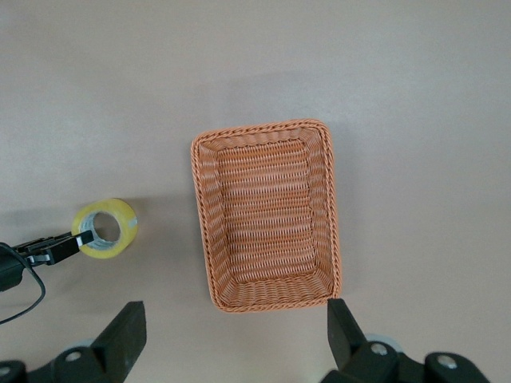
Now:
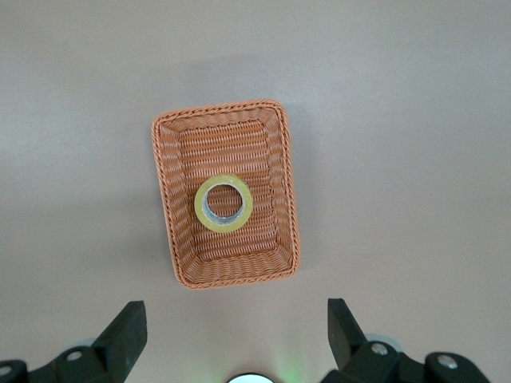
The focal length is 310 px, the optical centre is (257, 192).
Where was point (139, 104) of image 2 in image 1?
[178, 122]
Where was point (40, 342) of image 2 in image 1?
hidden
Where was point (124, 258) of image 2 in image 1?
[159, 277]
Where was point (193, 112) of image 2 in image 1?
[233, 132]
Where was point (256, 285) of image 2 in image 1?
[293, 309]
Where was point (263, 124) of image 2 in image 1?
[303, 143]
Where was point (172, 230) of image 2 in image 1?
[208, 252]
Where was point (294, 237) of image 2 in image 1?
[335, 262]
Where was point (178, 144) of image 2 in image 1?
[216, 163]
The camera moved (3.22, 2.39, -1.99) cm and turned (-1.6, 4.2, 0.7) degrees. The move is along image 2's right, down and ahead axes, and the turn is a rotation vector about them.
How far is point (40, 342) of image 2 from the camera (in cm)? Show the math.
Match in image 1: hidden, so can't triangulate
Depth by eye: about 67.1 cm
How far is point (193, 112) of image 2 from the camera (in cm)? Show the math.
Match in image 1: (233, 132)
Lens distortion: small
Corrected for the turn = (233, 132) rotated by (1.6, -4.2, -0.7) degrees = (209, 123)
Disparity in x = 209 - 193 = 16 px
Pixels from centre = 209 - 257 = -48 px
Depth = (focal length * move right - pixels from centre * move ahead) / disparity = (310 * 3.22 - (-48) * (-1.99)) / 16 = (998.2 - 95.52) / 16 = 902.68 / 16 = 56.4 cm
